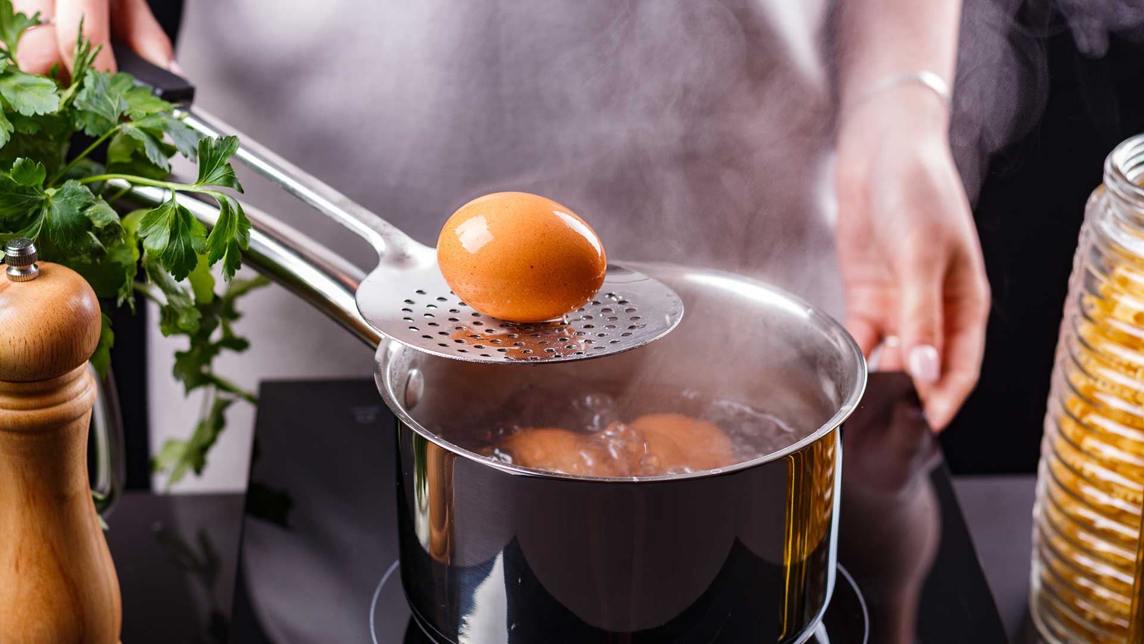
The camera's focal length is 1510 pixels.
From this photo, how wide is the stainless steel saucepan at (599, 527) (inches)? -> ~5 inches
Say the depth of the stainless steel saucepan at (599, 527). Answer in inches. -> ~18 inches
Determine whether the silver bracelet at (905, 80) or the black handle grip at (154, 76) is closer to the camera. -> the black handle grip
